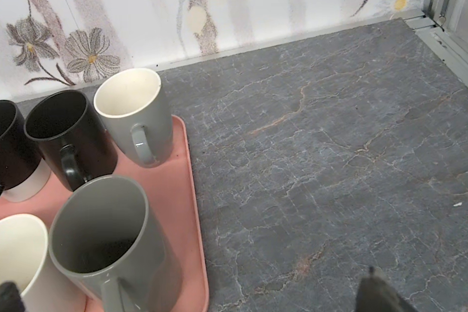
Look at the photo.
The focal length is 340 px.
If the photo were read like a map with north at the top, which of the grey mug at (141, 109) or the white mug at (5, 256) would be further north?
Answer: The grey mug
Looking at the front of a transparency of this image, is the grey mug at (141, 109) on the left or right of the white mug at (5, 256)?
Answer: Right
After releasing the white mug at (5, 256), which way in the camera image should the wrist move to get to the black mug at (78, 130), right or left?
Answer: Right
